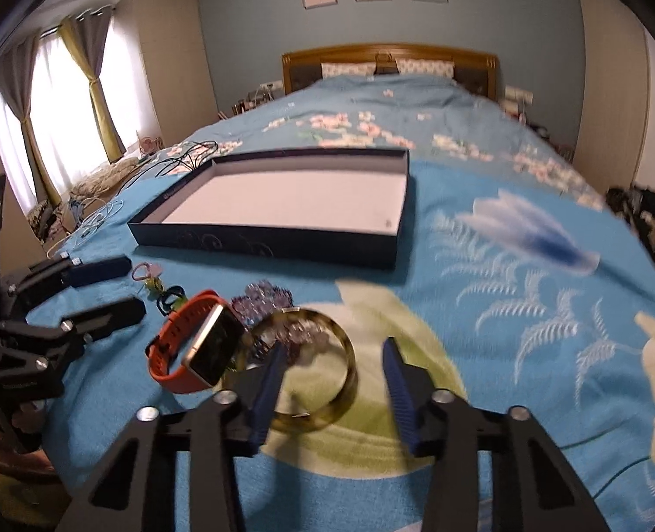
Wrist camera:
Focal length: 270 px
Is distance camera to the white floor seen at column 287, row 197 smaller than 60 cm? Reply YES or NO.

YES

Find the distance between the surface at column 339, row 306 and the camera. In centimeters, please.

17.0

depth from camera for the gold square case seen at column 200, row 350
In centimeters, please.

11.7

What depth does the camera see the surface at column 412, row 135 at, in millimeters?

746

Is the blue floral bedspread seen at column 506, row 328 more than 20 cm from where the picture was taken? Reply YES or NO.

NO

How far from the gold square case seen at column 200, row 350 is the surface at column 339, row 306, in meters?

0.089

